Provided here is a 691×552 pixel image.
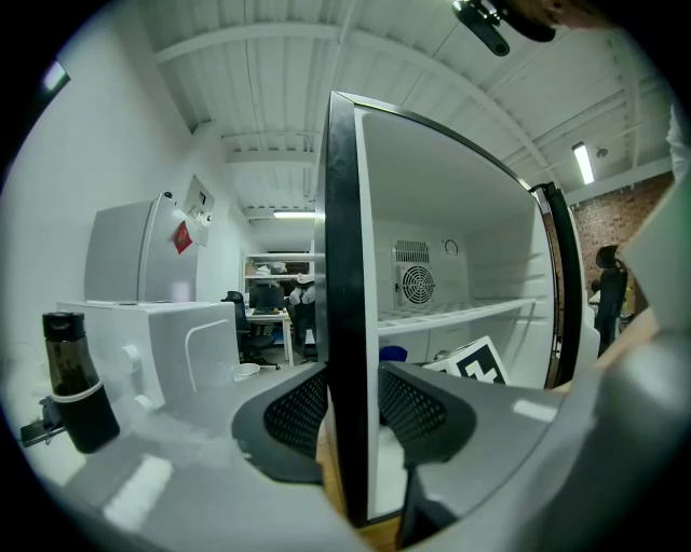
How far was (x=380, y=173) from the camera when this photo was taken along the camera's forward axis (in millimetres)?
186

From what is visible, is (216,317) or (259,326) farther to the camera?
(259,326)

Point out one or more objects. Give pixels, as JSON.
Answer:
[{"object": "dark bottle", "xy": [70, 377]}]

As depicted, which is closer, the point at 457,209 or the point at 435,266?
the point at 457,209

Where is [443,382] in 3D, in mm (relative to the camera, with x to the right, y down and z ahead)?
(41, 45, 60)

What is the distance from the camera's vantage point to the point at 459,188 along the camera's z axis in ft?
0.684

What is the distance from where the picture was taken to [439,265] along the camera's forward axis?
0.358 metres

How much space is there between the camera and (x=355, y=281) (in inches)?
3.71

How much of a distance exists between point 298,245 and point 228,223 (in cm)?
175.9

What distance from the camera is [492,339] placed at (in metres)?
0.299

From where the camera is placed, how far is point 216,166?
1357mm

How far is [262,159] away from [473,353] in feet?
8.517

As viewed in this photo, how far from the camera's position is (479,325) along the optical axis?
33.9 centimetres

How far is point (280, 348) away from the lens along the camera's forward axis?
9.329 feet

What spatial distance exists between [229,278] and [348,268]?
9.203 ft

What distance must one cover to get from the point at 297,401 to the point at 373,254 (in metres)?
0.089

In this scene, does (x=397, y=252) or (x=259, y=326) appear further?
(x=259, y=326)

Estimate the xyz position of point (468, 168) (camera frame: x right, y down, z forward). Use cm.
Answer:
(15.5, -14.9, 16.5)
